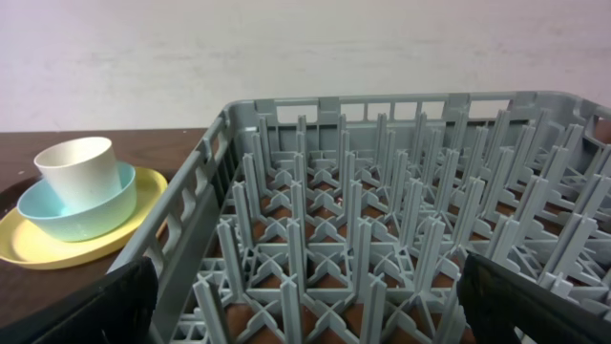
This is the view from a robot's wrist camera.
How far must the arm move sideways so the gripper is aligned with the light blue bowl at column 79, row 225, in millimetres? 242 mm to the left.
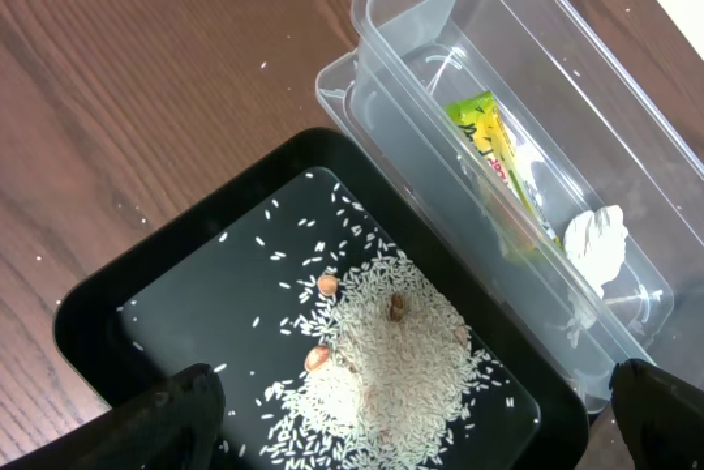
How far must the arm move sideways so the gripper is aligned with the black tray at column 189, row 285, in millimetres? 140 mm to the left.
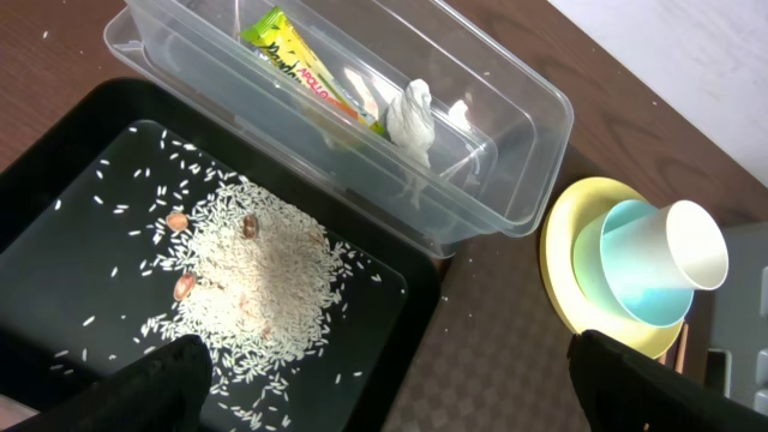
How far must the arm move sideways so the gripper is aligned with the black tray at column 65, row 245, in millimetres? 208 mm to the left.
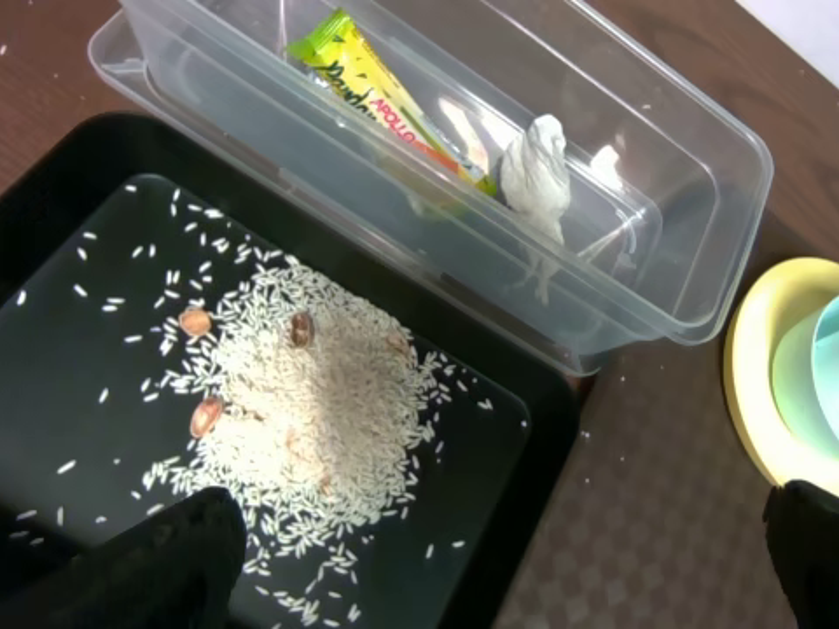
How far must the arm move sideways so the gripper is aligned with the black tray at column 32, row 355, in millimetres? 208 mm to the left.
